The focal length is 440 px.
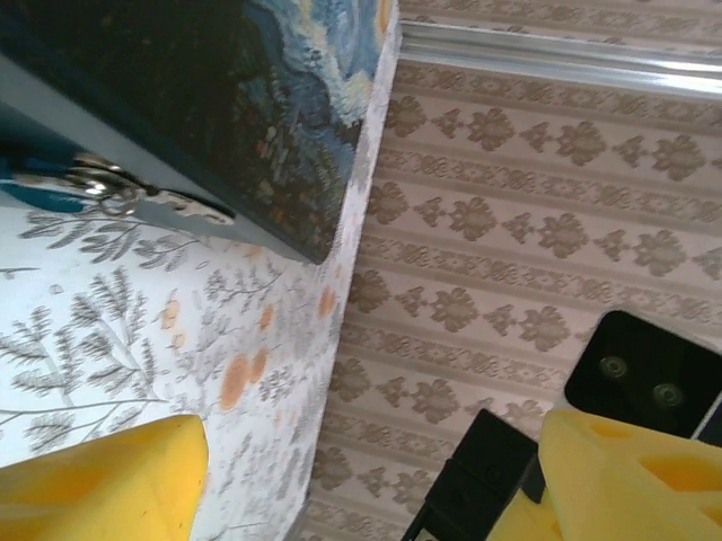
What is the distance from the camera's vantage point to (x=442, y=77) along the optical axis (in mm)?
690

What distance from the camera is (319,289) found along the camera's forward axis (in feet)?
1.56

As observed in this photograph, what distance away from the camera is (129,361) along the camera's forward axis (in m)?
0.18

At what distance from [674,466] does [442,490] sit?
110 millimetres

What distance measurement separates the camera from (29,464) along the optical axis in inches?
2.77

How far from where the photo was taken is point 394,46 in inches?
23.95

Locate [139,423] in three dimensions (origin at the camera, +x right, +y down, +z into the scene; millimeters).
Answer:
(-104, 70, 200)

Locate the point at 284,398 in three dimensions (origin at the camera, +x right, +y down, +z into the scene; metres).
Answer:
(-0.078, 0.125, 0.430)

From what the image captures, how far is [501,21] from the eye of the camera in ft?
2.04

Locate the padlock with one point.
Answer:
[107, 195]

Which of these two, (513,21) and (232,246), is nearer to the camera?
(232,246)

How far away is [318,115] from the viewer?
127 mm

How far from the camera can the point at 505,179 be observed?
668 mm

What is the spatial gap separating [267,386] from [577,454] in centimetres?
32.3

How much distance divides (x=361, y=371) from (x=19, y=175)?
618 mm

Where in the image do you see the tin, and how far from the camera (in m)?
(227, 102), 0.078 m

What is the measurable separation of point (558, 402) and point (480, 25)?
2.086ft

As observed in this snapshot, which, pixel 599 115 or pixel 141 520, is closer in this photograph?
pixel 141 520

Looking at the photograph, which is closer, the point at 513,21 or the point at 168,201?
the point at 168,201
